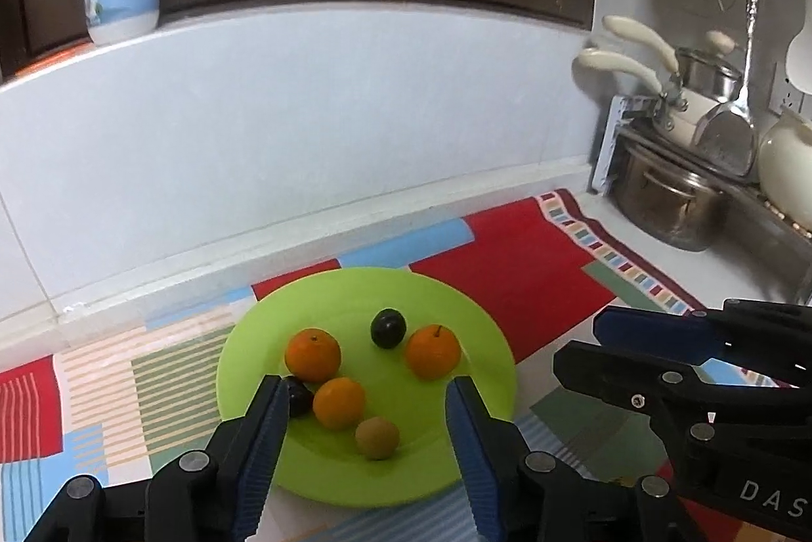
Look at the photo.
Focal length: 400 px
Compared to 1.9 centimeters, is the orange located at x=311, y=354 wider? Write 1 for yes and 0 for no. Answer: 1
depth from camera for the green plate located at x=322, y=467
Report lengths in centimeters. Leave out the unit. Answer: 23.0
What distance is the yellow-green fruit located at x=377, y=434 from the camera at? Report lengths in centimeters. Leave out the unit. Answer: 23.5
How far into the scene is the orange located at x=311, y=354, counting from the camera? Report lengths in centimeters. Leave out the unit. Answer: 27.4
